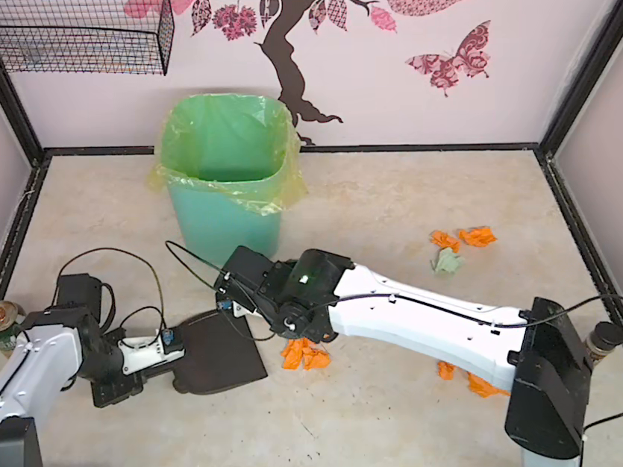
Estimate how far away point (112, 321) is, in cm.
78.3
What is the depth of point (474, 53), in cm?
111.4
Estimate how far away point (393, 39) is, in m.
1.077
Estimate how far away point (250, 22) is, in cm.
104.3
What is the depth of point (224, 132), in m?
1.029
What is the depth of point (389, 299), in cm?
53.1
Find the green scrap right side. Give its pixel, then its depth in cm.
(448, 261), 103.0 cm
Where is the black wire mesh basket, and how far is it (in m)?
(116, 27), 0.814 m
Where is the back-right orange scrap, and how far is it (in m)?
(481, 236), 1.078 m
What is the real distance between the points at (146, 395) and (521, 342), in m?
0.629
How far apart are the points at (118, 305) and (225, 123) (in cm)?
40.1
